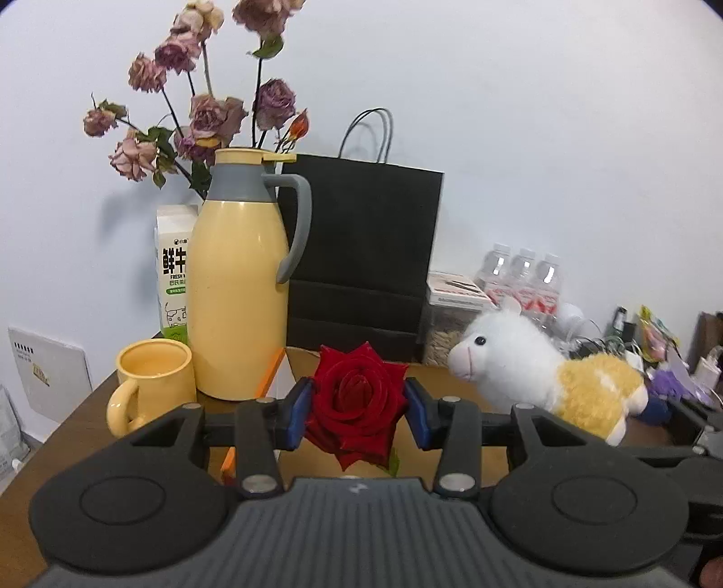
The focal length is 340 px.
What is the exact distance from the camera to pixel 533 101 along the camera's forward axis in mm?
537

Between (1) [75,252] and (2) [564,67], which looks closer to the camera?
(2) [564,67]

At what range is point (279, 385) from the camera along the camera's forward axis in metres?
0.373

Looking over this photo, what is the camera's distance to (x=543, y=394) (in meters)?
0.144

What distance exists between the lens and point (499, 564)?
37 millimetres

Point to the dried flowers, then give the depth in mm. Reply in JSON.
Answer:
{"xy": [199, 100], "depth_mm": 343}

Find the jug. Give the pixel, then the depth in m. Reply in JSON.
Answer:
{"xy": [240, 290], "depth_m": 0.366}

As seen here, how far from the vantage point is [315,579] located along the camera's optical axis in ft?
0.118

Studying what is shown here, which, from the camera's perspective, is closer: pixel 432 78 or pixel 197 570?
pixel 197 570

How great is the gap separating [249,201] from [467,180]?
16.52 inches

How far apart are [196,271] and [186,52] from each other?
0.928ft

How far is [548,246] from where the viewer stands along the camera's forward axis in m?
0.632

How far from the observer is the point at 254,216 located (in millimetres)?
363

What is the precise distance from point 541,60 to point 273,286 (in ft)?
2.316

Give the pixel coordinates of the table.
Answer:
[68, 421]

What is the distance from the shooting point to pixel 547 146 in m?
0.567

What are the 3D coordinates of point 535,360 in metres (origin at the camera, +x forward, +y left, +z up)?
(0.154, -0.089, -0.030)

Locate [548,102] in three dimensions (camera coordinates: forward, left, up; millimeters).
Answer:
(536, -394, 419)

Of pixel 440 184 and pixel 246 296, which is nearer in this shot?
pixel 246 296

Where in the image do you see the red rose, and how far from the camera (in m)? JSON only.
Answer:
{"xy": [357, 403], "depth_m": 0.134}

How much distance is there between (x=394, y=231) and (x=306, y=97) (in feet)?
1.018
